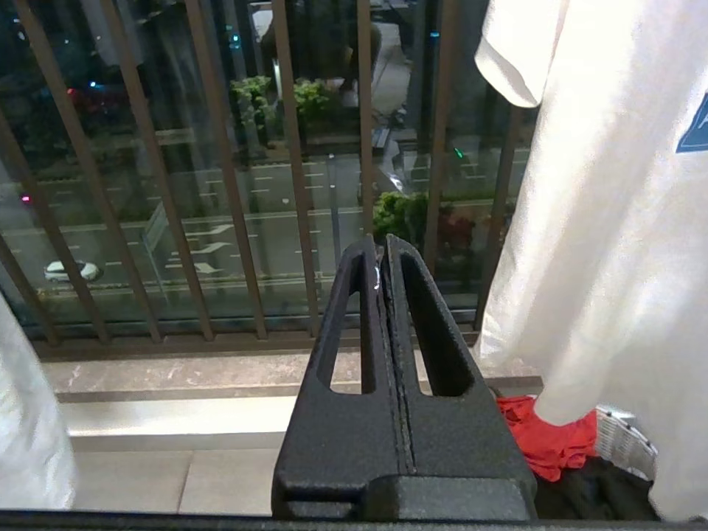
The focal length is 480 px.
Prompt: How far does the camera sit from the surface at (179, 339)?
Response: 45.5 inches from the camera.

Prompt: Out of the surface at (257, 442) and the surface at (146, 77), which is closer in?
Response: The surface at (146, 77), by the look of it.

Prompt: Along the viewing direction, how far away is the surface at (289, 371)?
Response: That's 44.6 inches.

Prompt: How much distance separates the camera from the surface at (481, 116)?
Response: I'd estimate 34.1 inches.

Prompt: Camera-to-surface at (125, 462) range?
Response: 49.2 inches from the camera.

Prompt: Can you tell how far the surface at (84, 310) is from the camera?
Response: I'd say 43.4 inches.

